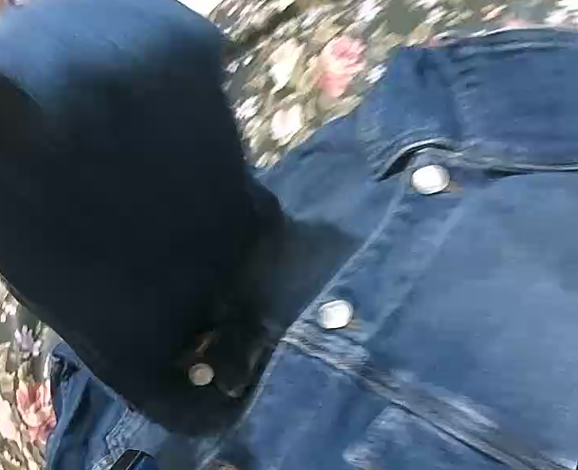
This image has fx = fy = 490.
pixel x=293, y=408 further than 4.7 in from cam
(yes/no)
yes
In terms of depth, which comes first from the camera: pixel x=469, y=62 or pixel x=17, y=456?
pixel x=469, y=62
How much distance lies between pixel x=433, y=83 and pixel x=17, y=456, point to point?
about 19.6 in
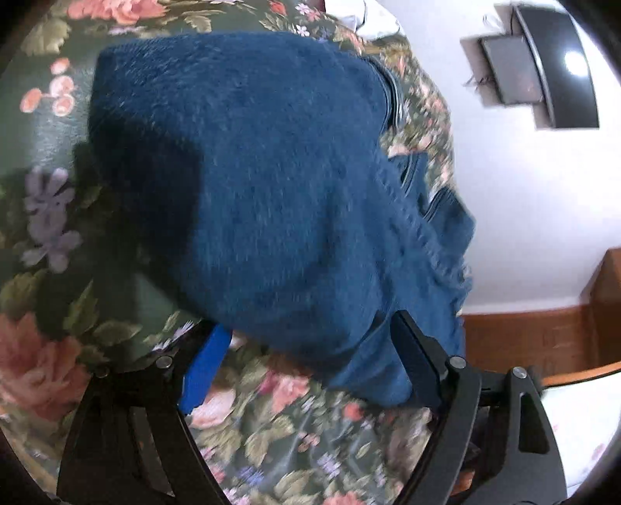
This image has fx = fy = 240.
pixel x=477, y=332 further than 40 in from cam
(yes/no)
yes
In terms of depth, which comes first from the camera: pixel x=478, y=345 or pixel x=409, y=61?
pixel x=409, y=61
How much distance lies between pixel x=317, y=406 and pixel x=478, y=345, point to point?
about 92.5 in
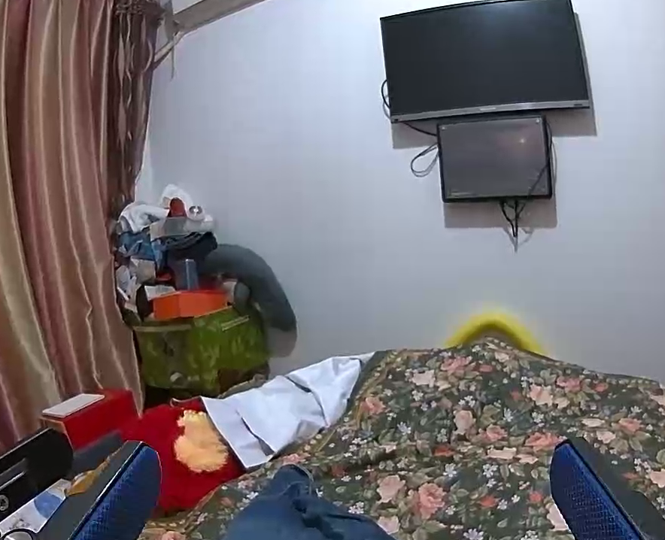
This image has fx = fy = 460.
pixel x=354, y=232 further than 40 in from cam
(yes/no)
yes
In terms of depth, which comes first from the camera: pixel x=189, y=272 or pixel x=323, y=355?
pixel x=189, y=272
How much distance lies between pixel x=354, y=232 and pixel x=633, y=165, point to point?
about 44.2 in
